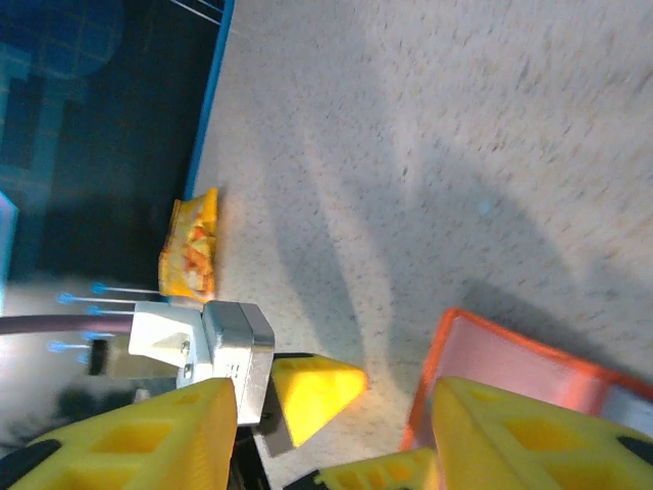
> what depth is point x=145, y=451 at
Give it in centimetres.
7.2 cm.
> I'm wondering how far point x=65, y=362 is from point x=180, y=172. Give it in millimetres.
327 mm.
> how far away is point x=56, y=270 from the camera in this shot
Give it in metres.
0.549 m.
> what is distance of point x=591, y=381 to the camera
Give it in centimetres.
16.2 cm.
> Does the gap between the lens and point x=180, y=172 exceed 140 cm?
Nope.
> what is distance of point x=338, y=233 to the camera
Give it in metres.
0.304 m.
